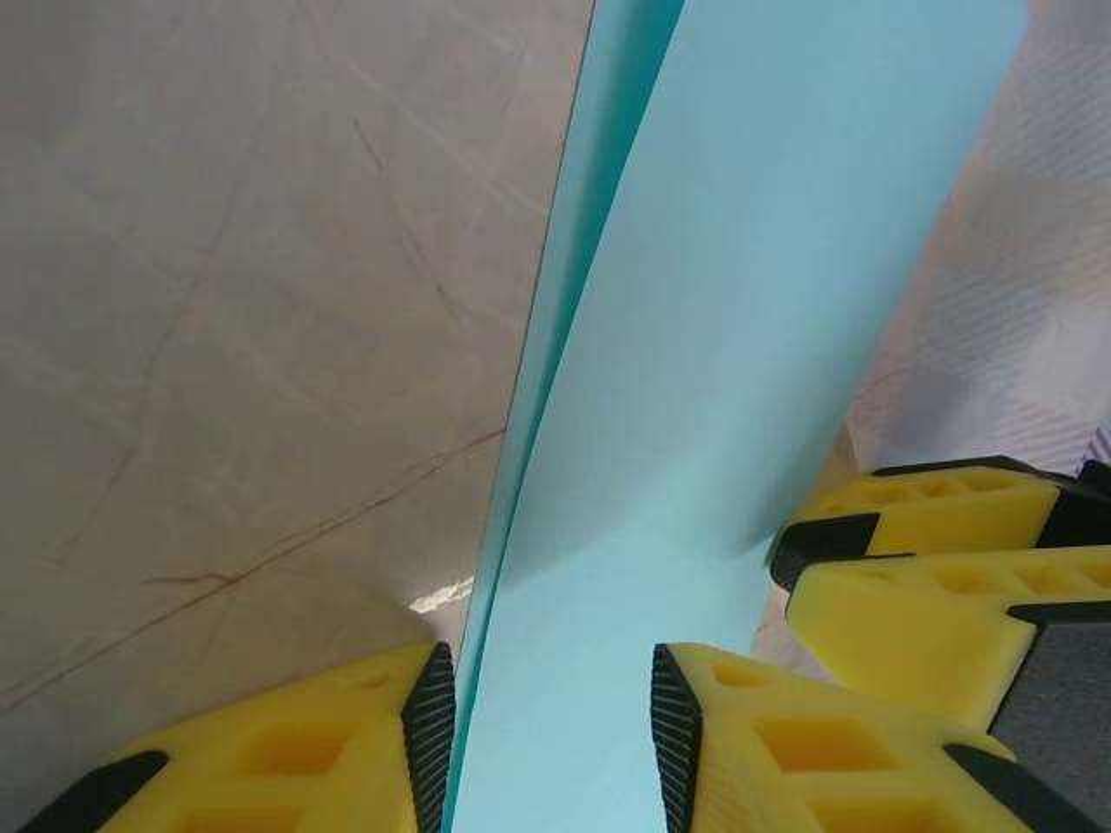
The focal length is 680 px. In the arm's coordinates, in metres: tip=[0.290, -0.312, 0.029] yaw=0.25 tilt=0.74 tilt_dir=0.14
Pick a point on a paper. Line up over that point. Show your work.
Paper: pixel (728, 347)
Where the gripper would land: (499, 629)
Offset right in the picture ≈ 0.046 m
Offset up in the picture ≈ 0.032 m
Picture right, in the arm's axes = (cos(yaw), sin(yaw)) = (cos(0.25), sin(0.25)) = (0.969, 0.247)
Picture up, in the arm's axes = (-sin(yaw), cos(yaw)) = (-0.247, 0.969)
Move = offset right · picture right + offset up · picture up = 0.046 · (0.969, 0.247) + 0.032 · (-0.247, 0.969) = (0.037, 0.042) m
Goal = tip + move = (0.290, -0.312) + (0.037, 0.042) = (0.327, -0.270) m
Distance to move = √(0.037² + 0.042²) = 0.056 m
Lined up before moving (within 0.02 m)? 0.056 ≥ 0.02, so no
